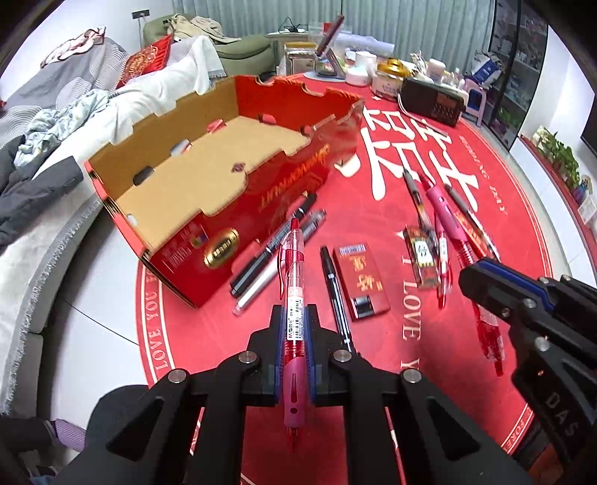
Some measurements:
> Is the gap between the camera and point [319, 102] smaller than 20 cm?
Nope.
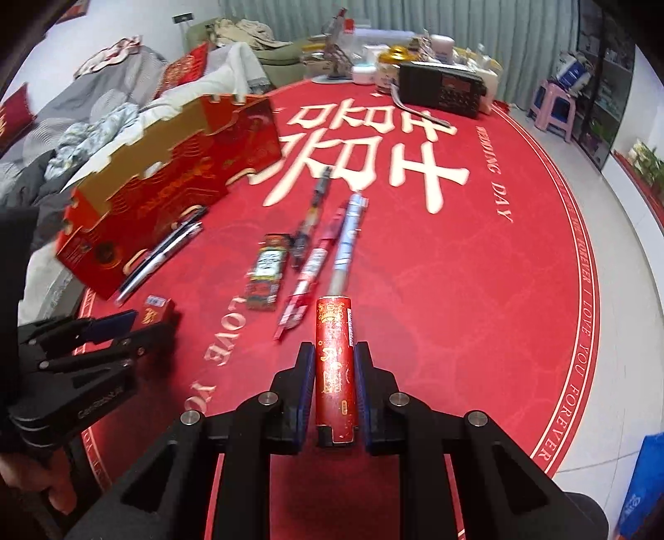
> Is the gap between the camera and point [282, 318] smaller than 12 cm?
Nope.
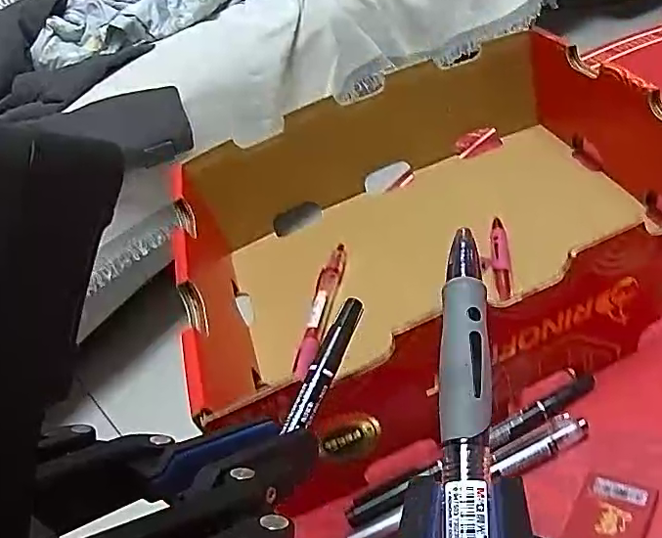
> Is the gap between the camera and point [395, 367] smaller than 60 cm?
Yep.
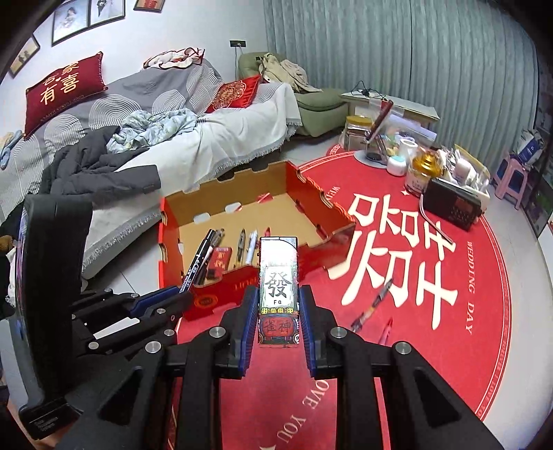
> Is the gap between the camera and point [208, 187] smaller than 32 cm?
Nope.
